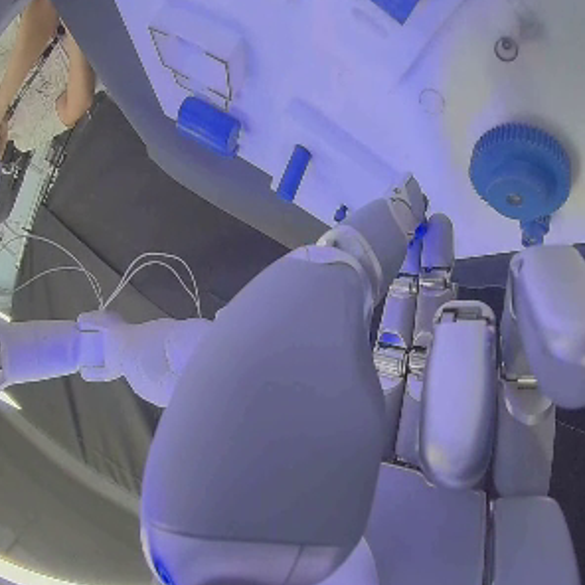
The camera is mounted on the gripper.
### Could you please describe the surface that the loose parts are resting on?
A white tabletop

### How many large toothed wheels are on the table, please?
One

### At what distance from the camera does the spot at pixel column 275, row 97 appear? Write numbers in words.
Eight inches

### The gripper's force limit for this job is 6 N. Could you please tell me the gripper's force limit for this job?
6 N

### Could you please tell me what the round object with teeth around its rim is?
A blue gear

